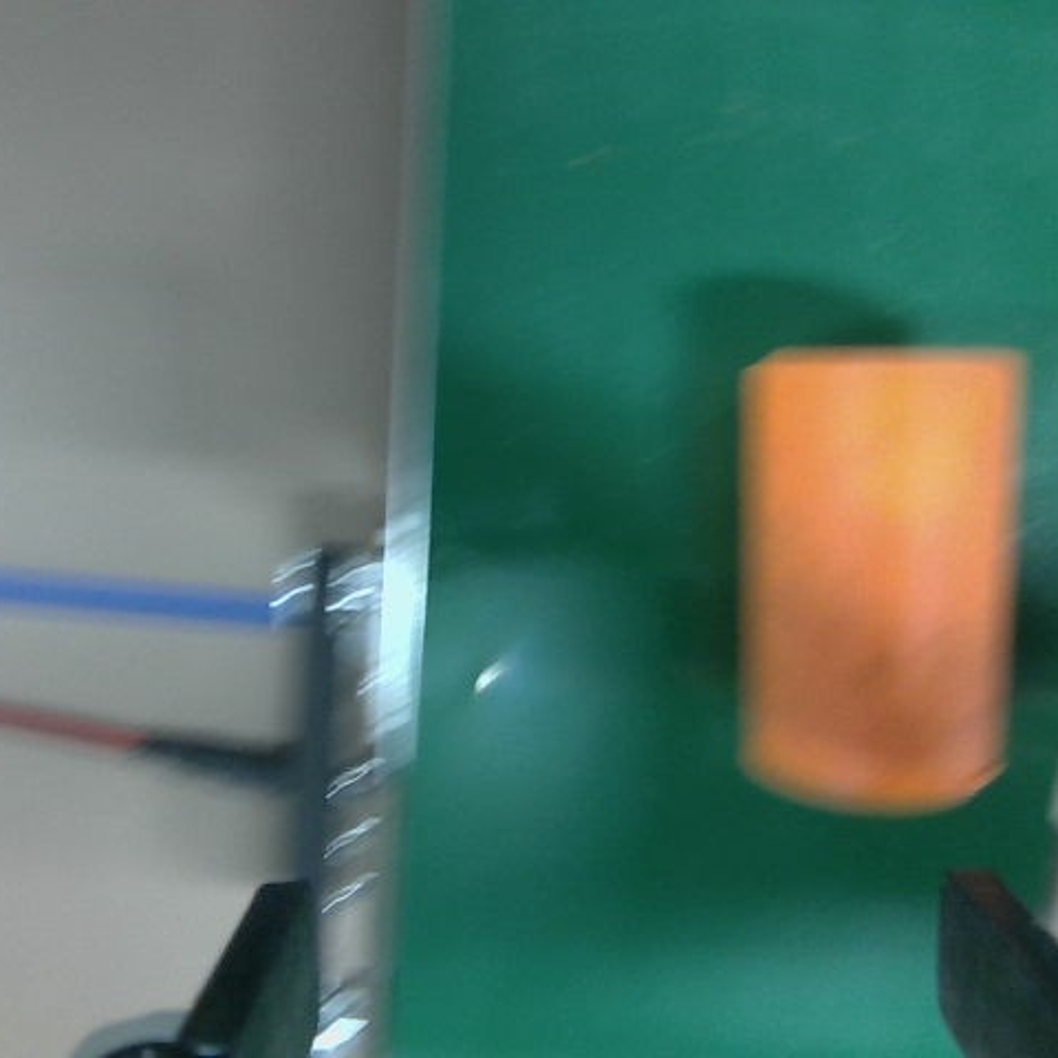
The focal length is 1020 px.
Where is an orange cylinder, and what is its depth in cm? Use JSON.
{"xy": [878, 486], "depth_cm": 20.4}
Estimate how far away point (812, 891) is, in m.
0.24
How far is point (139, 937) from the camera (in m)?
0.31
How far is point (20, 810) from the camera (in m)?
0.30
